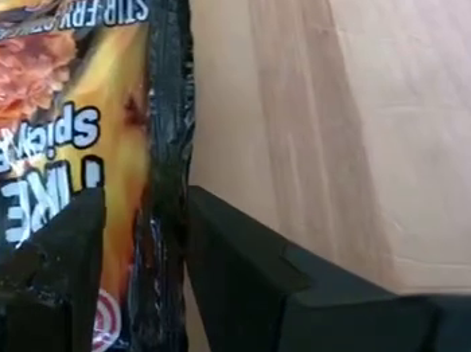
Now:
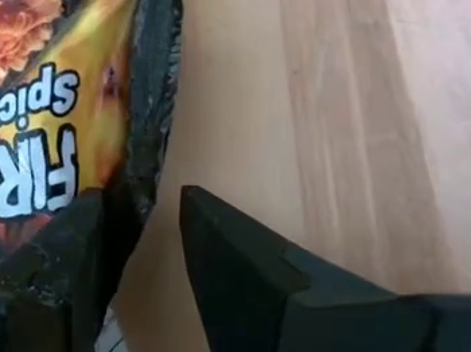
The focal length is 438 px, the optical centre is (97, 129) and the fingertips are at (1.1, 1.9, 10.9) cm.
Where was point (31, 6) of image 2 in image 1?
[49, 48]
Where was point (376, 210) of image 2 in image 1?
[329, 184]
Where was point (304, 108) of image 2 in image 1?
[272, 103]
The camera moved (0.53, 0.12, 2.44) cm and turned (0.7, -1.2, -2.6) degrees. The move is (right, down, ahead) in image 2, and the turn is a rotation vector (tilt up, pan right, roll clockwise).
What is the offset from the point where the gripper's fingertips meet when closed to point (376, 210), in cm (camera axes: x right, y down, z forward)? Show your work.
Same point in image 1: (329, 184)
Lens distortion: small
With the camera's turn undone = (329, 184) rotated by (-0.7, 1.2, 2.6) degrees = (338, 201)
Parallax in x = 338 - 376 = -38 px
Pixels from centre = 338 - 97 = 241 px
Depth = (focal length * move right - pixels from centre * move ahead) / parallax = (438 * 0.53 - 241 * 2.44) / (-38) = (232.14 - 588.04) / (-38) = -355.9 / (-38) = 9.4 cm
Right of the camera = (x - centre x) * depth / focal length = (376 - 97) * 9.4 / 438 = 6.0 cm
Down from the camera = (y - centre y) * depth / focal length = (210 - 129) * 9.4 / 438 = 1.7 cm
Offset = (right, down, depth) - fingertips = (6.0, 1.7, 9.4) - (1.1, 1.9, 10.9) = (4.9, -0.2, -1.5) cm
Between the fingers? maybe
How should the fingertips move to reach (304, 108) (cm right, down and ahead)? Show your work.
Same point in image 1: (272, 103)
Lens distortion: small
With the camera's turn undone = (272, 103) rotated by (-0.7, 1.2, 2.6) degrees = (284, 116)
Parallax in x = 284 - 304 = -20 px
Pixels from centre = 284 - 97 = 187 px
Depth = (focal length * move right - pixels from centre * move ahead) / parallax = (438 * 0.53 - 187 * 2.44) / (-20) = (232.14 - 456.28) / (-20) = -224.14 / (-20) = 11.2 cm
Right of the camera = (x - centre x) * depth / focal length = (304 - 97) * 11.2 / 438 = 5.3 cm
Down from the camera = (y - centre y) * depth / focal length = (108 - 129) * 11.2 / 438 = -0.5 cm
Offset = (right, down, depth) - fingertips = (5.3, -0.5, 11.2) - (1.1, 1.9, 10.9) = (4.2, -2.4, 0.3) cm
Between the fingers? no
